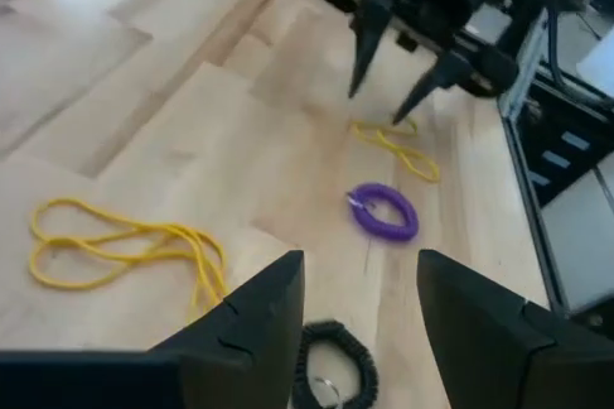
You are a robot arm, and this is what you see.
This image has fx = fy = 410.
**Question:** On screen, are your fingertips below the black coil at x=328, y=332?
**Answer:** No

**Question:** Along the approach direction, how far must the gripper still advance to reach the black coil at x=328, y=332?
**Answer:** 7.7 cm

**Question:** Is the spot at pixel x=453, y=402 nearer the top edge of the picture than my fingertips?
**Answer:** No

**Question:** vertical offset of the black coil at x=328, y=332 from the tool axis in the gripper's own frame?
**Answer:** Down: 8.4 cm

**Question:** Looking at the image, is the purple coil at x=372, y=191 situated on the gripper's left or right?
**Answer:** Right

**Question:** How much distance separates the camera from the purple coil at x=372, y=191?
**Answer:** 30.4 cm

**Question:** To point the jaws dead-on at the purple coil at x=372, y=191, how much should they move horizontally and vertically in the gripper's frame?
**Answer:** Right: 2.3 cm and down: 4.7 cm

